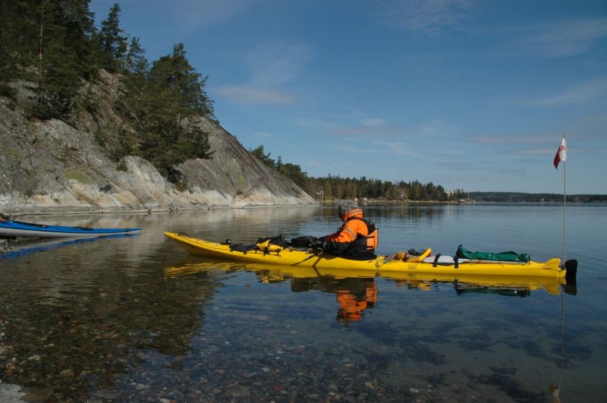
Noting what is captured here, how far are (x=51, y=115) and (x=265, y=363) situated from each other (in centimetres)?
4605

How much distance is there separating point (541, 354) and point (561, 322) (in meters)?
2.09

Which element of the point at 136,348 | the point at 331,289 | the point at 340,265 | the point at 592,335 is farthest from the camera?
the point at 340,265

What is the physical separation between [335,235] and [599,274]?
8551mm

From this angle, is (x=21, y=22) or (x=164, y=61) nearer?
(x=21, y=22)

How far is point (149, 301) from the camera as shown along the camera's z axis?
849 centimetres

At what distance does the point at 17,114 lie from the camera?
39.0 m

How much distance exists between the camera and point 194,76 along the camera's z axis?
75875 millimetres

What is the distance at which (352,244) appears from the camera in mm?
12133

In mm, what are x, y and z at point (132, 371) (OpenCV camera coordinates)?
(-2134, 2120, 5188)

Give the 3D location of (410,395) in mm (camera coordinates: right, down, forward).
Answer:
(1220, 2215, 4762)

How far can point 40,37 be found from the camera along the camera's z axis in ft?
157

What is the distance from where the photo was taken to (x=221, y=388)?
4797 millimetres

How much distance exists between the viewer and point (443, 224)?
3584cm

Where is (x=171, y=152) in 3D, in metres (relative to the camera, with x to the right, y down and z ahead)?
(-17.57, -6.54, 55.19)

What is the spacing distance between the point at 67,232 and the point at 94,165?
2719cm

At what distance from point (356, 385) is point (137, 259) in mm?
10959

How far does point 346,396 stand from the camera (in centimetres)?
470

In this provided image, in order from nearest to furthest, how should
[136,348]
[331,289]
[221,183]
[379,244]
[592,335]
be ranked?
1. [136,348]
2. [592,335]
3. [331,289]
4. [379,244]
5. [221,183]

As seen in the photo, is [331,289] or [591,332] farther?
[331,289]

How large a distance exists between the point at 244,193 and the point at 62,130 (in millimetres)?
34770

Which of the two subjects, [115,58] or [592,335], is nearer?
[592,335]

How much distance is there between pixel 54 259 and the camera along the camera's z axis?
1348 centimetres
